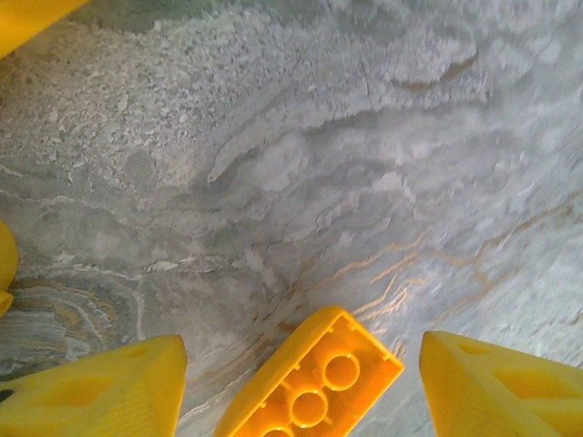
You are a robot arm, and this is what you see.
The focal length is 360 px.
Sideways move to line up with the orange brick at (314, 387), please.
0.2 inches right
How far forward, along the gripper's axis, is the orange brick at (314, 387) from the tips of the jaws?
Around 0.6 inches
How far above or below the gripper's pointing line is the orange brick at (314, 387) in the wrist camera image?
1.2 inches down
